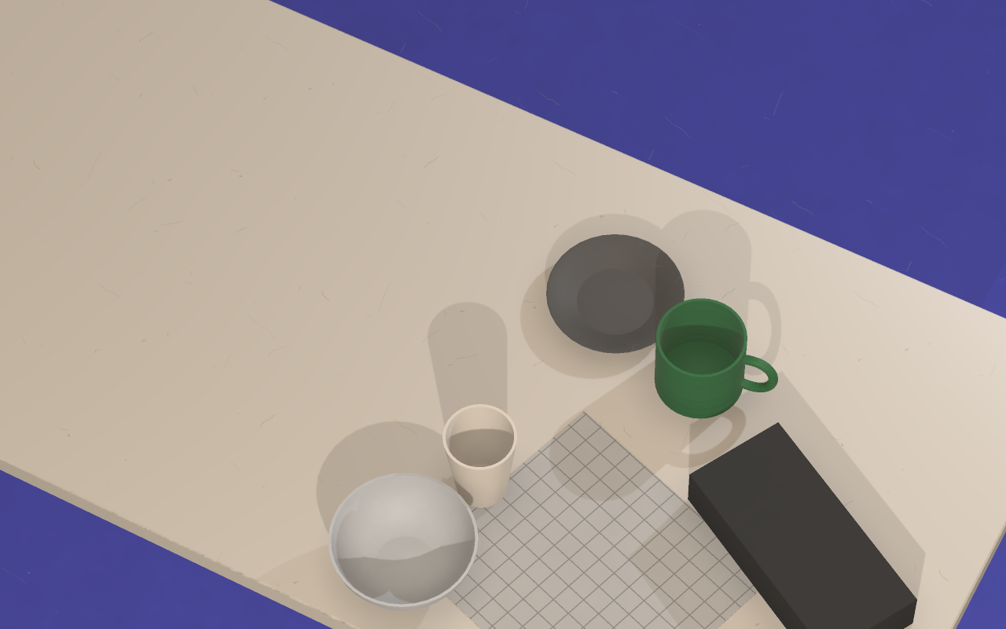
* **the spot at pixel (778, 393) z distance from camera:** 12.5 ft.
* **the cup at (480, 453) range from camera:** 12.3 ft.
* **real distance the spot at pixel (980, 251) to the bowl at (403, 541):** 4.5 ft.
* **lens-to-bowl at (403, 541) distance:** 12.2 ft.
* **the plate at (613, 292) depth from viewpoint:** 12.7 ft.
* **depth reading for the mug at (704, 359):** 12.5 ft.
